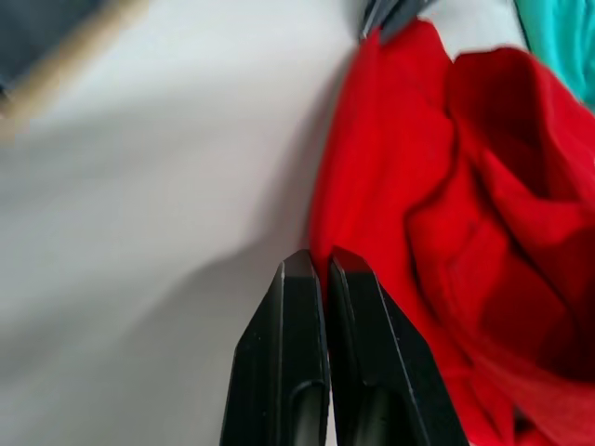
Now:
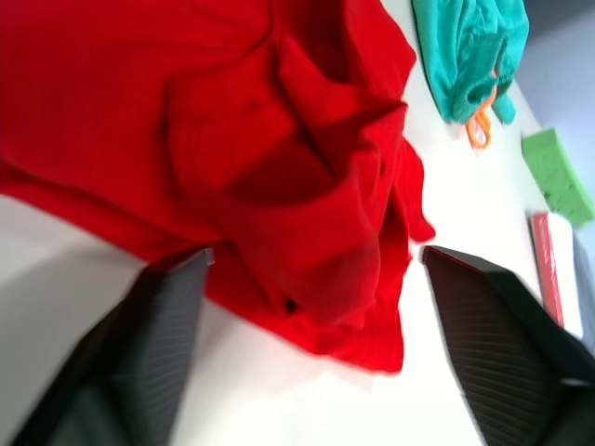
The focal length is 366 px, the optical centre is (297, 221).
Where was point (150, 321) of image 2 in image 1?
on the gripper
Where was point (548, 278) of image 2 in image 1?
out of view
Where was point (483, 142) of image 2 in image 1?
out of view
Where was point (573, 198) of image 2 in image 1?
out of view
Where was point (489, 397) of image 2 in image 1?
on the gripper
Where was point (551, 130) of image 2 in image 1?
out of view
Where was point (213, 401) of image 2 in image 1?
out of view
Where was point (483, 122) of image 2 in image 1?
out of view
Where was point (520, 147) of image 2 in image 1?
out of view
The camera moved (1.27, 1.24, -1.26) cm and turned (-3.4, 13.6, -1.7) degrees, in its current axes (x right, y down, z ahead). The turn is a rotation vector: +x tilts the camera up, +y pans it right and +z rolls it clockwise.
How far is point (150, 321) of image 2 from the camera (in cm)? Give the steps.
Match in image 1: it moves with the camera, so can't triangulate
Depth ≈ 6.4 cm
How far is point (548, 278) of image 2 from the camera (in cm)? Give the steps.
Match in image 1: out of view, so can't triangulate
Depth ≈ 45.5 cm
